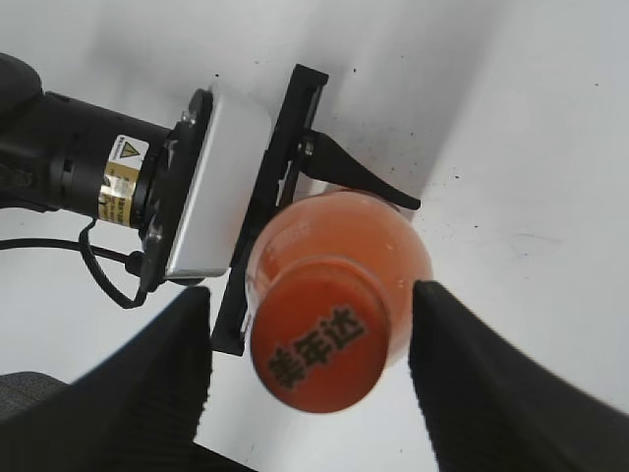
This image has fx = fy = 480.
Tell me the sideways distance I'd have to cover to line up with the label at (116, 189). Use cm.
8.8 cm to the left
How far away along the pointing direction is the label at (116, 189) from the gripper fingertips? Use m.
approx. 0.113 m
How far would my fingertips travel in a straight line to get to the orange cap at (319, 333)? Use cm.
approx. 2.8 cm
